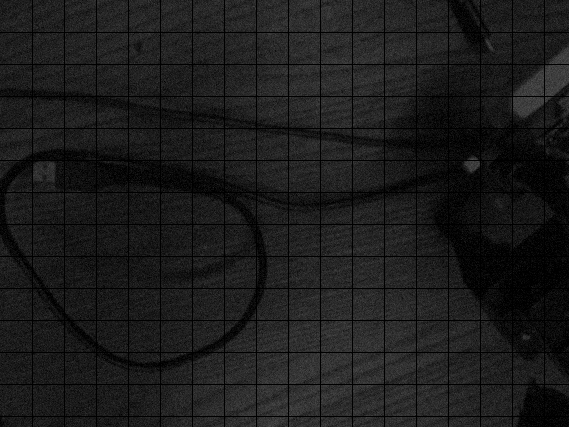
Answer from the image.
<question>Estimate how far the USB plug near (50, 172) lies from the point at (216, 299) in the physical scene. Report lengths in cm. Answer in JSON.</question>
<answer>{"estimate_cm": 11.3}</answer>
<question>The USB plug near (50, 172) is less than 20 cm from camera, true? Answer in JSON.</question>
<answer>{"estimate": false}</answer>
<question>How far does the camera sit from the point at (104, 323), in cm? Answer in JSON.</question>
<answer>{"estimate_cm": 30.3}</answer>
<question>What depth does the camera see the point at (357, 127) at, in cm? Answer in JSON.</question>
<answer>{"estimate_cm": 29.0}</answer>
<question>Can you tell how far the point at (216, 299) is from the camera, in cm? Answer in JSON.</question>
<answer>{"estimate_cm": 30.6}</answer>
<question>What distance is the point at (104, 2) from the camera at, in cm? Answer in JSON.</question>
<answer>{"estimate_cm": 26.4}</answer>
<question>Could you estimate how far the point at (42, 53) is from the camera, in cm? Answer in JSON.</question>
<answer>{"estimate_cm": 26.7}</answer>
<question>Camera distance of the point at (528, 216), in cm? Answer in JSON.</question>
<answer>{"estimate_cm": 31.2}</answer>
